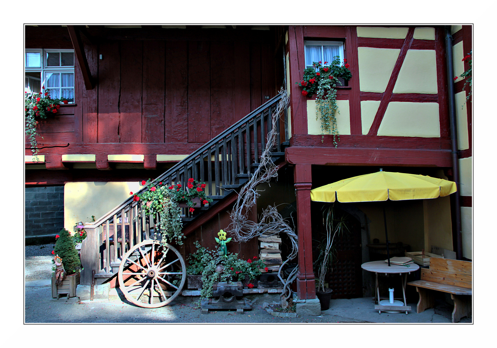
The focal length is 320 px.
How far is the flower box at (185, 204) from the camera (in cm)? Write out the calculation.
Edge pixels: (178, 203), (200, 202)
Physical span ≈ 34.7 cm
Span in the image = sqrt((200 - 178)^2 + (203 - 202)^2) = 22 px
Distance from the camera = focal length * physical span / span in the image = 320 * 34.7 / 22 = 504.7 cm
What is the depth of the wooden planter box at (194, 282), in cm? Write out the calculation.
Edge pixels: (186, 282), (202, 282)
Physical span ≈ 25.3 cm
Span in the image = 202 - 186 = 16 px
Distance from the camera = focal length * physical span / span in the image = 320 * 25.3 / 16 = 506.0 cm
